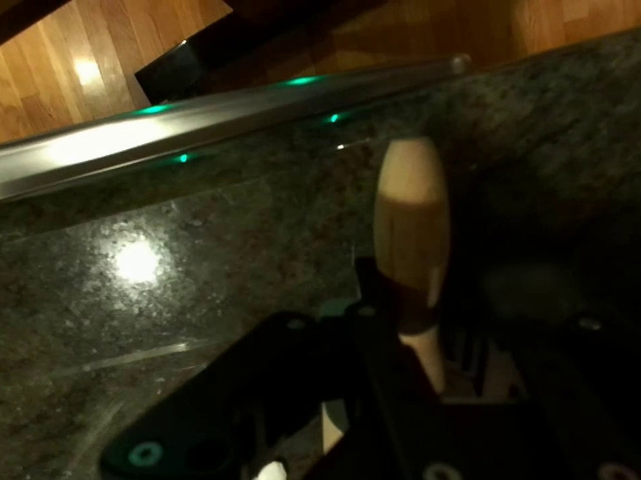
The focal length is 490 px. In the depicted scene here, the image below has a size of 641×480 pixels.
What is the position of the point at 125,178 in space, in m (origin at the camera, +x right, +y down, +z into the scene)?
(-0.078, -0.025, 0.195)

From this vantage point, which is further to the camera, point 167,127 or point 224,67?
point 224,67

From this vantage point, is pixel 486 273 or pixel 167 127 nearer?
pixel 486 273

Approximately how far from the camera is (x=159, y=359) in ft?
0.69

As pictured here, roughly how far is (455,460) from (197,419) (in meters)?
0.05

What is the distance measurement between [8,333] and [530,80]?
0.23m

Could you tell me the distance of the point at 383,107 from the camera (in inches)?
7.19

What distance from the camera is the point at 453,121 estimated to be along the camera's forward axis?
0.18 m

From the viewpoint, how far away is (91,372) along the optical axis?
0.21 metres

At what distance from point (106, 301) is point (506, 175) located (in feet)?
0.55

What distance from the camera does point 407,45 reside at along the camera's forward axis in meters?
1.05

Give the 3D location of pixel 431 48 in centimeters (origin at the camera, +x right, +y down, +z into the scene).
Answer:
(23.6, -40.9, 104.8)

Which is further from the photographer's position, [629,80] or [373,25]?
[373,25]

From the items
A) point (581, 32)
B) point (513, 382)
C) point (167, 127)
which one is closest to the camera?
point (513, 382)

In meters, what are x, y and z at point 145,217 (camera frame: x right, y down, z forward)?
(-0.070, -0.009, 0.195)

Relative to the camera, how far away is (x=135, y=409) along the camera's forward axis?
21.8 centimetres

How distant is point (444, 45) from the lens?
104.5 cm

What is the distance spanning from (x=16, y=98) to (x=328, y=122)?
121.2cm

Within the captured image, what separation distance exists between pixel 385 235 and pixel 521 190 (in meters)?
0.06

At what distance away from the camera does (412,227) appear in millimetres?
151

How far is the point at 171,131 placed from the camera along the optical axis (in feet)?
0.74

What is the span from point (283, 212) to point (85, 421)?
0.14 m

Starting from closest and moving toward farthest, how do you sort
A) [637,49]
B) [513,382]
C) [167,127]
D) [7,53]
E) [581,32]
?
1. [513,382]
2. [637,49]
3. [167,127]
4. [581,32]
5. [7,53]
